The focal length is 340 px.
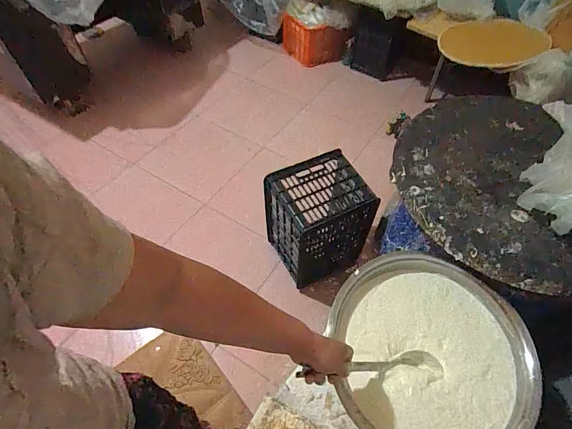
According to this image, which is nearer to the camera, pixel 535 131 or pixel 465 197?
pixel 465 197

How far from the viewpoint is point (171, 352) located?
1.315 meters

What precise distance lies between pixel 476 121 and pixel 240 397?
1.220 m

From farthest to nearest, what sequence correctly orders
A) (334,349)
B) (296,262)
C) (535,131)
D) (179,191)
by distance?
1. (179,191)
2. (296,262)
3. (535,131)
4. (334,349)

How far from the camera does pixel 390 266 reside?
0.788m

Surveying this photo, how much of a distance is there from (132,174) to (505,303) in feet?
5.730

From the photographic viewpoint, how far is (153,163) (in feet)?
6.286

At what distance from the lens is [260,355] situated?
1329mm

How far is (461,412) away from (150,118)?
1943 mm

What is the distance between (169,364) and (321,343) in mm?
981

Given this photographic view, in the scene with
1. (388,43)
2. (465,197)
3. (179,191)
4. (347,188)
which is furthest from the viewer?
(388,43)

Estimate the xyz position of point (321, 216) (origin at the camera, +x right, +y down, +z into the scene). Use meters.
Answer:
(0.128, 0.008, 1.170)

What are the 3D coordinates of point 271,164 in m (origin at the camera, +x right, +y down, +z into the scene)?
(-0.084, -0.304, 2.058)

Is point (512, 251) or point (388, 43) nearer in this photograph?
point (512, 251)

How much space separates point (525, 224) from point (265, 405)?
699mm

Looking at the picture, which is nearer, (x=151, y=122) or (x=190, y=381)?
(x=190, y=381)

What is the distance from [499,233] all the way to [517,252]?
54mm

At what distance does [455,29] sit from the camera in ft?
6.479

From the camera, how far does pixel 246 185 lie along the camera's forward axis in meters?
1.885

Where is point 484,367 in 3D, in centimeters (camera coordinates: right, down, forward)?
(41.2, 31.7, 66.0)

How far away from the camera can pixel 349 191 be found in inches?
48.05

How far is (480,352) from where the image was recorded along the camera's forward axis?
2.228 feet

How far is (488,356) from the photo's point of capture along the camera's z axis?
0.674 metres
